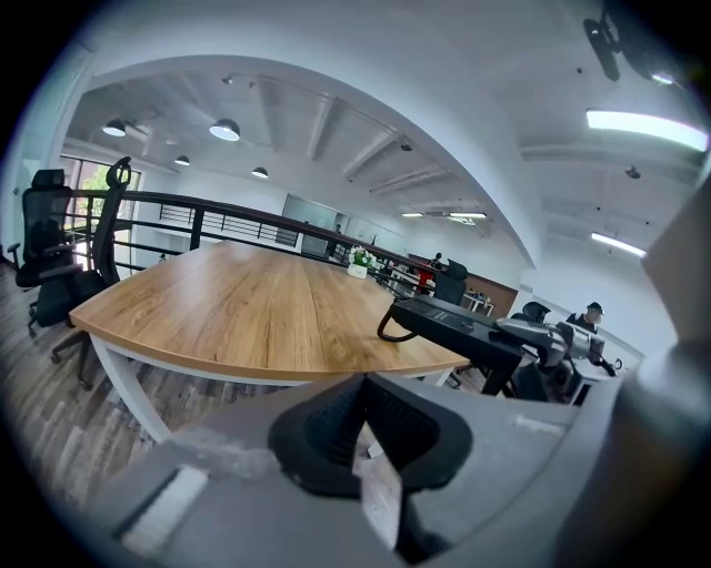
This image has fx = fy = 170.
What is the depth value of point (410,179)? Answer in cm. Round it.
388 cm
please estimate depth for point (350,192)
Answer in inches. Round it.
208 in
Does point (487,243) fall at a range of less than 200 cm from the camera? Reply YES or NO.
NO
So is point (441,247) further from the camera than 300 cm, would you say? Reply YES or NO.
YES
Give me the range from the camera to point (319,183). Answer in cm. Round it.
491 cm
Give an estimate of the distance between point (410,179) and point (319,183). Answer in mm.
2885 mm
